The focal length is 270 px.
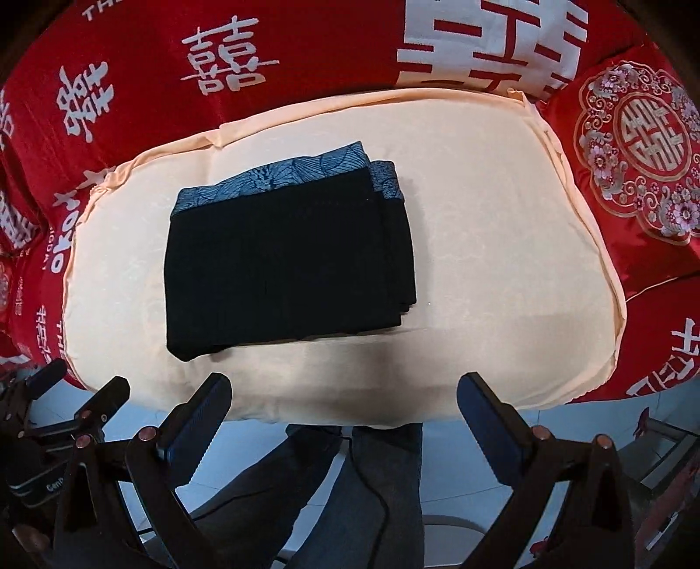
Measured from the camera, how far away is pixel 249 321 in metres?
0.24

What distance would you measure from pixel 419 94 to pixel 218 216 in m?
0.34

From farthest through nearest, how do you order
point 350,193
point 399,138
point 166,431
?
1. point 399,138
2. point 350,193
3. point 166,431

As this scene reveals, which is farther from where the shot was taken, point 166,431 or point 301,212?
point 301,212

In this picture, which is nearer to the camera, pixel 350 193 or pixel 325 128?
pixel 350 193

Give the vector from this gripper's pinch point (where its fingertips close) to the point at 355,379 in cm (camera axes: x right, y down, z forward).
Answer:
(1.3, 5.4, 16.2)

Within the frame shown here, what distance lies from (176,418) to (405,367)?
0.25 m

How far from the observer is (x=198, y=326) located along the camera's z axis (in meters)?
0.25

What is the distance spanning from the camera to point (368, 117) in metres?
0.33

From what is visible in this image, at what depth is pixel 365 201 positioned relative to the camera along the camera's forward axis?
0.747 ft

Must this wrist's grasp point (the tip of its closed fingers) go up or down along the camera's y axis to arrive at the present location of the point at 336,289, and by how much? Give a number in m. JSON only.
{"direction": "up", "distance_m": 0.044}

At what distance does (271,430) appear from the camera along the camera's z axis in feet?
2.63

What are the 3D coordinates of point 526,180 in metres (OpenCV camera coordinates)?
(0.258, -0.165, 0.287)

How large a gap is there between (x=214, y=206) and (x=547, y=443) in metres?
0.32

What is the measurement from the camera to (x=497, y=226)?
28.5 centimetres

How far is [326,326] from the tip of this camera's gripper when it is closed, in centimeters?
10.3

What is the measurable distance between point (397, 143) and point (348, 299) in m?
0.24

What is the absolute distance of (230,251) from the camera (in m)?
0.25

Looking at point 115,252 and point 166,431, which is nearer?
point 166,431

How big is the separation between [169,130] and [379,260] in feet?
1.54

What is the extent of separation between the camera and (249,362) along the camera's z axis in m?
0.31

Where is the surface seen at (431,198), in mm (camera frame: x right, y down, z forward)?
(107, -120, 299)

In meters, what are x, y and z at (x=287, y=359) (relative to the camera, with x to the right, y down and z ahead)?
(-0.064, 0.071, 0.301)

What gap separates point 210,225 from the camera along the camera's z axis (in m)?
0.25

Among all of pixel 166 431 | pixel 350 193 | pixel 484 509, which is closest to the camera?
pixel 166 431

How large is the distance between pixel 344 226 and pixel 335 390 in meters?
0.18

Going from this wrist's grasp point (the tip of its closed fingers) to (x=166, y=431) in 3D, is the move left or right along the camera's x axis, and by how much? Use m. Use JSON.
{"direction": "left", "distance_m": 0.059}
